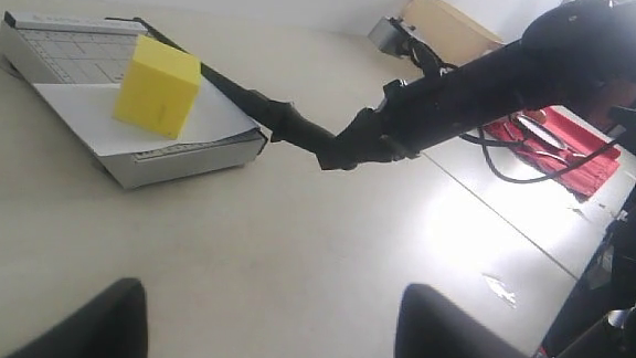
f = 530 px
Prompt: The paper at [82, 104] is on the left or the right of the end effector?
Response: left

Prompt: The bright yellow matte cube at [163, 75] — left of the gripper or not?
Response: Yes

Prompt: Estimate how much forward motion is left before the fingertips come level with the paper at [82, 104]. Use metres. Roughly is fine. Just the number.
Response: 0.37

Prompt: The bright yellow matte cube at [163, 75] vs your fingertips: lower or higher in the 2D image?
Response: Higher

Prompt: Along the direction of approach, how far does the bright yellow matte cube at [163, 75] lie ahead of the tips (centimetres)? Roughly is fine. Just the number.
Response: 36

